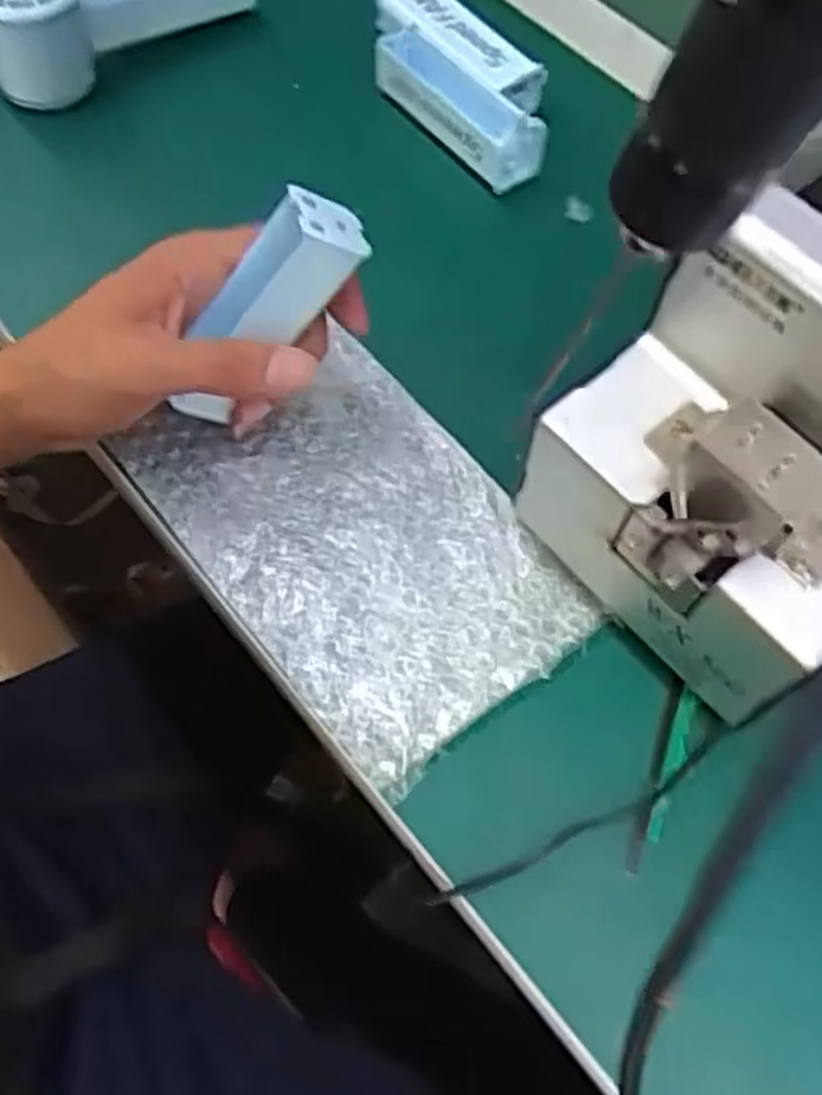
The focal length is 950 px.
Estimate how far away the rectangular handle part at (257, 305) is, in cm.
37.4
